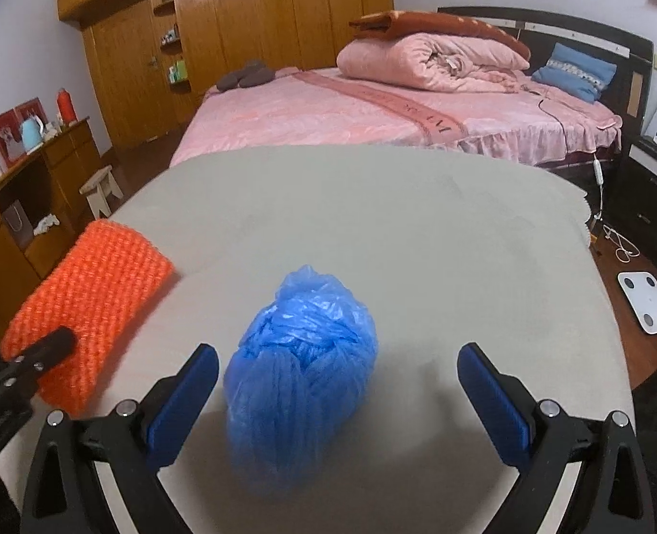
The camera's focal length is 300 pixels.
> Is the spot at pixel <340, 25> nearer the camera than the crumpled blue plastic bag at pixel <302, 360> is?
No.
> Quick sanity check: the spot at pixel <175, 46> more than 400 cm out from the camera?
No.
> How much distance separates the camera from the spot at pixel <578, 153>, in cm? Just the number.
77.4
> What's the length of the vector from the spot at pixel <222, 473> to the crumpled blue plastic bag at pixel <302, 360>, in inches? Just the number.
2.9
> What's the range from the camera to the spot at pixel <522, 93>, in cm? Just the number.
92.1
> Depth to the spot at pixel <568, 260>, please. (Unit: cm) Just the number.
18.2
